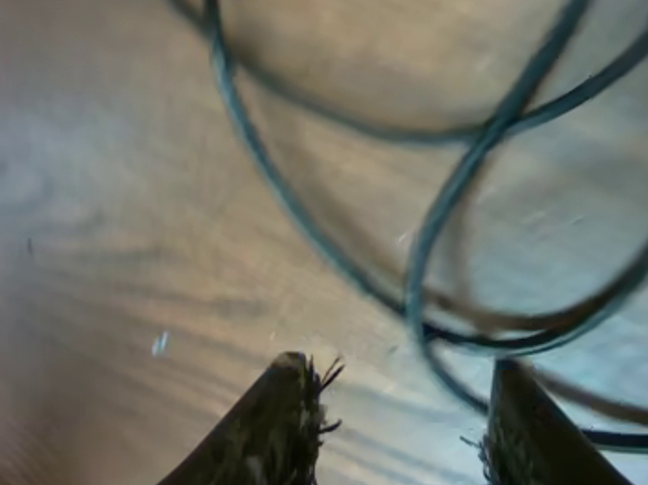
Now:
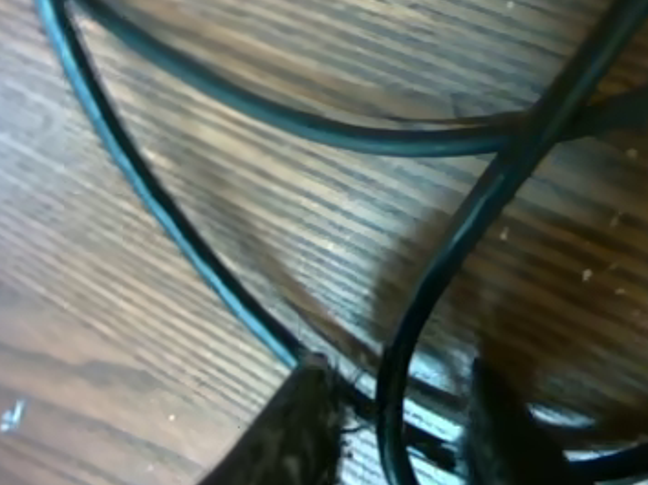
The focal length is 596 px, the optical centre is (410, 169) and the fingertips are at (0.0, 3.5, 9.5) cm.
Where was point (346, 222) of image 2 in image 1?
[390, 191]
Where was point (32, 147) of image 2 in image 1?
[192, 153]
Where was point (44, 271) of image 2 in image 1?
[191, 238]
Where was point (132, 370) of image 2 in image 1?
[247, 303]
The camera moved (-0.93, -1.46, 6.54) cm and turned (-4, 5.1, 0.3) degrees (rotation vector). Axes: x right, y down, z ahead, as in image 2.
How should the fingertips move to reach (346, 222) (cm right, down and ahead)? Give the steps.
In image 1: (390, 191)
Lens distortion: small
Without the rotation = (390, 191) rotated by (4, -5.1, -0.3) degrees = (337, 150)
Shift in y = 150 - 222 = -72 px
Pixels from centre = 150 - 169 = -19 px
Depth = (focal length × move down - pixels from centre × move ahead) / shift = (596 × (-1.46) - (-19) × 6.54) / (-72) = (-870.16 - (-124.26)) / (-72) = -745.9 / (-72) = 10.4 cm
Right of the camera = (x - centre x) × depth / focal length = (346 - 410) × 10.4 / 596 = -1.1 cm
Down from the camera = (y - centre y) × depth / focal length = (222 - 169) × 10.4 / 596 = 0.9 cm
Offset = (right, down, depth) - fingertips = (-1.1, 0.9, 10.4) - (0.0, 3.5, 9.5) = (-1.1, -2.6, 0.9) cm
If I closed now, would that point be between the fingertips? no
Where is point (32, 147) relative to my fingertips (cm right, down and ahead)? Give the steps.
In image 1: (192, 153)
Lens distortion: small
Without the rotation = (192, 153) rotated by (4, -5.1, -0.3) degrees = (128, 111)
Shift in x = 128 - 32 = 96 px
Pixels from centre = 128 - 410 = -282 px
Depth = (focal length × move right - pixels from centre × move ahead) / shift = (596 × (-0.93) - (-282) × 6.54) / 96 = (-554.28 - (-1844.28)) / 96 = 1290 / 96 = 13.4 cm
Right of the camera = (x - centre x) × depth / focal length = (32 - 410) × 13.4 / 596 = -8.5 cm
Down from the camera = (y - centre y) × depth / focal length = (147 - 169) × 13.4 / 596 = -0.5 cm
Offset = (right, down, depth) - fingertips = (-8.5, -0.5, 13.4) - (0.0, 3.5, 9.5) = (-8.5, -4.0, 3.9) cm
If I closed now, would that point be between the fingertips? no
